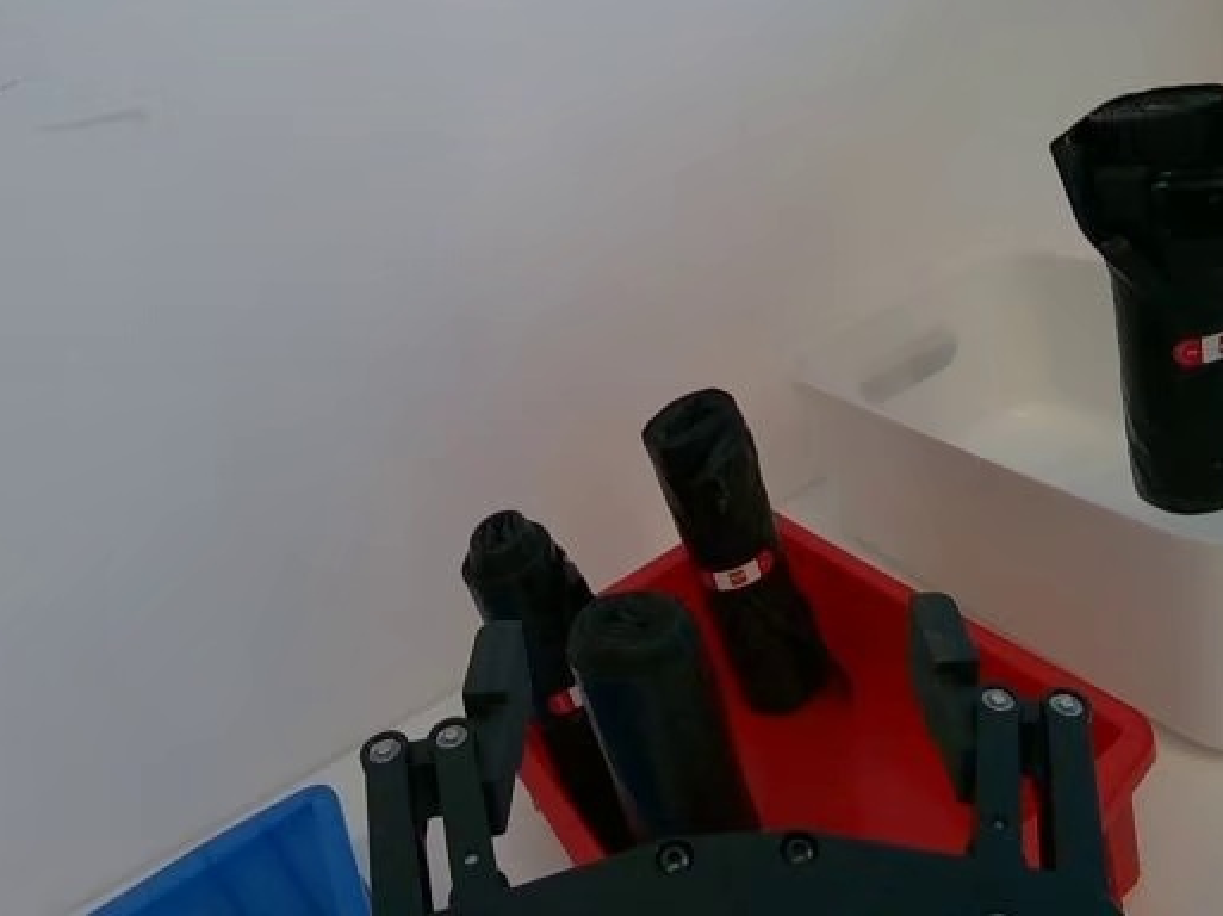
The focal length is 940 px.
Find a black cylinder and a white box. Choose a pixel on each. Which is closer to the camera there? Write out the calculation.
Black cylinder: at (635, 642), depth ~ 27.8 cm
White box: at (969, 416), depth ~ 62.6 cm
Depths: 27.8 < 62.6
Closer: black cylinder
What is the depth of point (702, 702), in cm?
28.6
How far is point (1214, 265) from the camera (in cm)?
32.1
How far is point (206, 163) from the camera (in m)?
0.438
